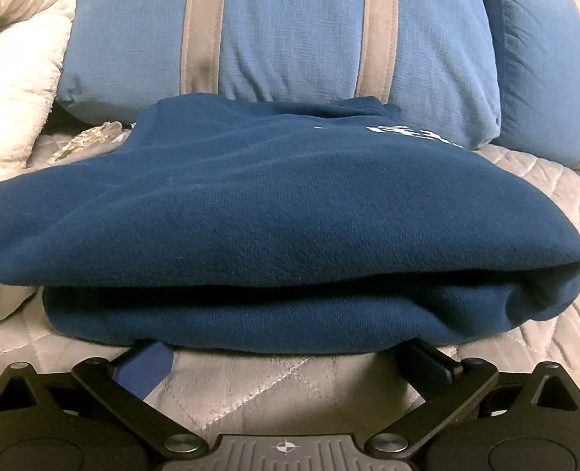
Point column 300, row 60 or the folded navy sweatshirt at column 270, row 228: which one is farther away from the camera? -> Point column 300, row 60
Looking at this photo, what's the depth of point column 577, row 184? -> Approx. 35 cm
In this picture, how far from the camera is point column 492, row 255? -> Approx. 10 cm
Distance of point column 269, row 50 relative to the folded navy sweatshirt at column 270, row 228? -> Approx. 31 cm
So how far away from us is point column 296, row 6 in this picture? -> Approx. 32 cm
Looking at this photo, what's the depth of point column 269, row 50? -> Approx. 33 cm
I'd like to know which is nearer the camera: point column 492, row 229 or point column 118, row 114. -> Point column 492, row 229
